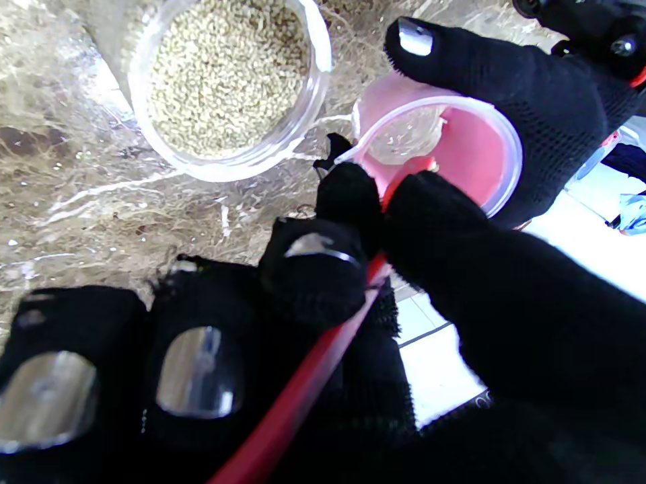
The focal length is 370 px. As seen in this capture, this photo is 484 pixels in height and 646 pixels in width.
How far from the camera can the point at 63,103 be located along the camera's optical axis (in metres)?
0.18

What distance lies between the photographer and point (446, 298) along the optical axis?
7.8cm

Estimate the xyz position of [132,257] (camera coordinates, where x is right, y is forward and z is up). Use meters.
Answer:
(-0.154, 0.282, -0.012)

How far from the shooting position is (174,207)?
0.892 feet

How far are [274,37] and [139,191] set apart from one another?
152mm

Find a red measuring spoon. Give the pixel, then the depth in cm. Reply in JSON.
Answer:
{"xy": [303, 396], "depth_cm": 6.5}

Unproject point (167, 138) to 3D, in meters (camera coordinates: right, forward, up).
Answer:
(-0.064, 0.145, 0.043)

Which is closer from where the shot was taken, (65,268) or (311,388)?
(311,388)

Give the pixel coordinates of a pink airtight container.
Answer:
[457, 152]

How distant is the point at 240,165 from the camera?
0.557 feet

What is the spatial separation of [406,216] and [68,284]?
10.97 inches

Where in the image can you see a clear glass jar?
(232, 80)

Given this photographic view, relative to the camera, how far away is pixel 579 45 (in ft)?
0.66

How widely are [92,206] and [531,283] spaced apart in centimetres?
25.4

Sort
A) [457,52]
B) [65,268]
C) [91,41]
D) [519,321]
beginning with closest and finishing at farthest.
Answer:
[519,321] → [457,52] → [91,41] → [65,268]

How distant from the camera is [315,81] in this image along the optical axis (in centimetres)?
16.4

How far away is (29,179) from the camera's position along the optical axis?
0.20 metres

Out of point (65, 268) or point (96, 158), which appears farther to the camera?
point (65, 268)

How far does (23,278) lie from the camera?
23.8 centimetres
